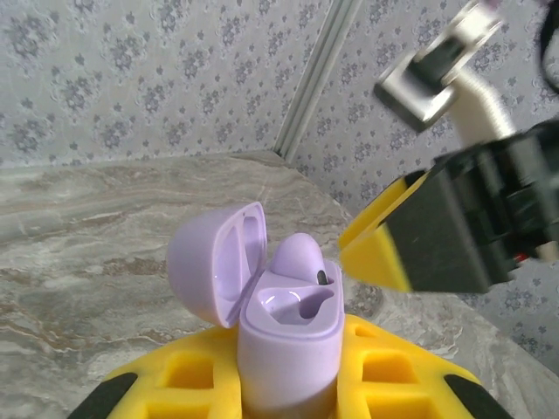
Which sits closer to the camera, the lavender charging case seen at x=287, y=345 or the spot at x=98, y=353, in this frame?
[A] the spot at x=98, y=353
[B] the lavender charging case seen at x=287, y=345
B
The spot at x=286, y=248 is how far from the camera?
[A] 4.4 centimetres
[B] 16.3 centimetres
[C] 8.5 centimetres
C
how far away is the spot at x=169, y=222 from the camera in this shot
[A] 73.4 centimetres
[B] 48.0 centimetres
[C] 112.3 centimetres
B
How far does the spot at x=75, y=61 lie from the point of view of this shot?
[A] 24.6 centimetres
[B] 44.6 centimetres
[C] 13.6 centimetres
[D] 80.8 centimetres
B
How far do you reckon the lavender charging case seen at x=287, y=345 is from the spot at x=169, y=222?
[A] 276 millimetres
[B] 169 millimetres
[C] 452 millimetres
C
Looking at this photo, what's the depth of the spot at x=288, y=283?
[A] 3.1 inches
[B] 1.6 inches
A
